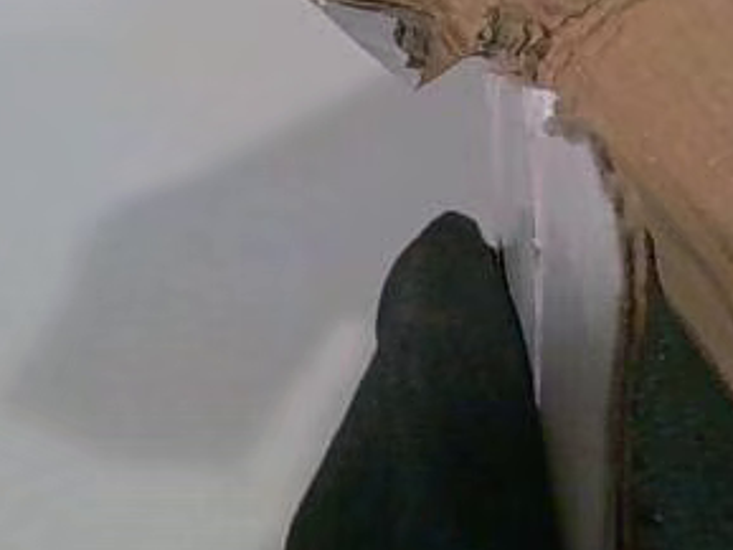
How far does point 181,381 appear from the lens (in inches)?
5.72

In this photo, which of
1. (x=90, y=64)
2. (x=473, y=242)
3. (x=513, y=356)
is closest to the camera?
(x=513, y=356)

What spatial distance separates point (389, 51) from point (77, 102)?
0.092 meters

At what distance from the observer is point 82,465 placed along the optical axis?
14.2cm

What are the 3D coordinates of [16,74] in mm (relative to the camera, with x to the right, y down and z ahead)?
(-63, -36, 185)

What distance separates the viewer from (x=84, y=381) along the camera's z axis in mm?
148

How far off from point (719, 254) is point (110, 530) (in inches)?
3.27

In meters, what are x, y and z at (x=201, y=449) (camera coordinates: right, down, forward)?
(-0.022, 0.023, 0.139)

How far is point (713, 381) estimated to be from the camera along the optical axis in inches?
3.41

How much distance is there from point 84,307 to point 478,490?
0.101m

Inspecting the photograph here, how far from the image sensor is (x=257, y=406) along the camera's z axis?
14.1 centimetres

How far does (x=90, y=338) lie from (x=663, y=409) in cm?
10.1

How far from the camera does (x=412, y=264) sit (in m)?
0.110

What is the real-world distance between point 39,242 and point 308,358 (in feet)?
0.166

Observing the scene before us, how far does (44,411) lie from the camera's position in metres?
0.147

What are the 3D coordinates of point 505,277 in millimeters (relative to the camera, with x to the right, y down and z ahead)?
(15, 0, 109)

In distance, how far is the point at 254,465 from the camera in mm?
136

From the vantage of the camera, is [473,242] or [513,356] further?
[473,242]

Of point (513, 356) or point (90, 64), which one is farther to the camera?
point (90, 64)

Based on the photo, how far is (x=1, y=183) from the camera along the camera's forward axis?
0.563 ft

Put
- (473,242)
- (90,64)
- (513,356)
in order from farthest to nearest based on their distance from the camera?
(90,64)
(473,242)
(513,356)

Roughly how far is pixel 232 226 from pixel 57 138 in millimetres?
39
